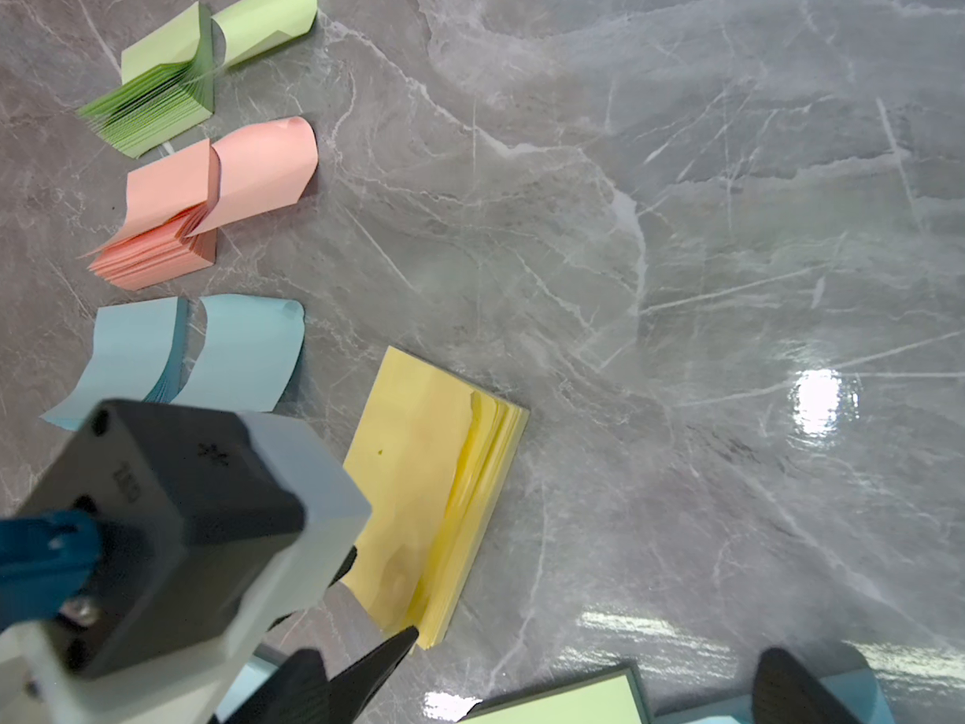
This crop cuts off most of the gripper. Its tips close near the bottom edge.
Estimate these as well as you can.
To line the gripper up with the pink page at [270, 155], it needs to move 16.0 cm to the left.
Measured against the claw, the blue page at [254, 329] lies left.
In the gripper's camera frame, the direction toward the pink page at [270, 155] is up.
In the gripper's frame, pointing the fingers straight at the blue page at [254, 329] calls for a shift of 16.2 cm to the left and 2.3 cm down.
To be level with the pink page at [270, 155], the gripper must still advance 26.5 cm.
